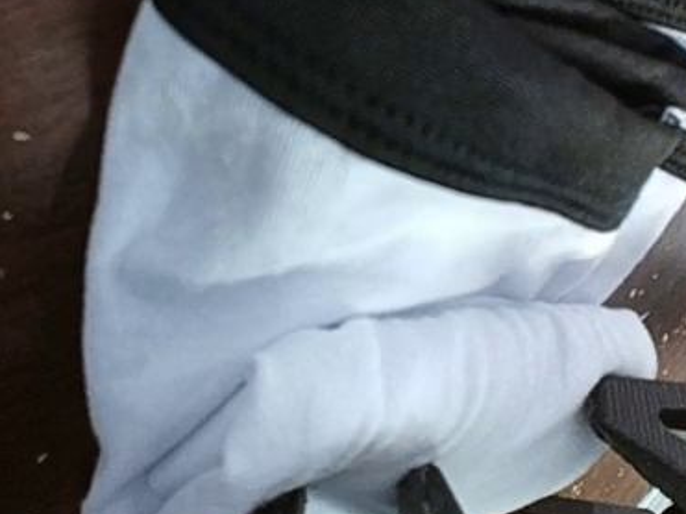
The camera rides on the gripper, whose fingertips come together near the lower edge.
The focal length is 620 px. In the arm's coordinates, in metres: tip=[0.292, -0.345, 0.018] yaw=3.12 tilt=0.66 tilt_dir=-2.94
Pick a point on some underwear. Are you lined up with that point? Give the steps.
Underwear: at (287, 269)
Going straight down, the gripper lands at: (344, 492)
Error right in the image ≈ -0.009 m
Error up in the image ≈ 0.044 m
Image right, in the arm's axes = (cos(yaw), sin(yaw)) = (cos(3.12), sin(3.12)) = (-1.000, 0.022)
Image up, in the arm's axes = (-sin(yaw), cos(yaw)) = (-0.022, -1.000)
Move = error right · image right + error up · image up = -0.009 · (-1.000, 0.022) + 0.044 · (-0.022, -1.000) = (0.008, -0.044) m
Goal = tip + move = (0.292, -0.345) + (0.008, -0.044) = (0.300, -0.389) m
Distance to move = √(0.008² + (-0.044)²) = 0.045 m
Lined up (within 0.02 m)? 0.045 ≥ 0.02, so no
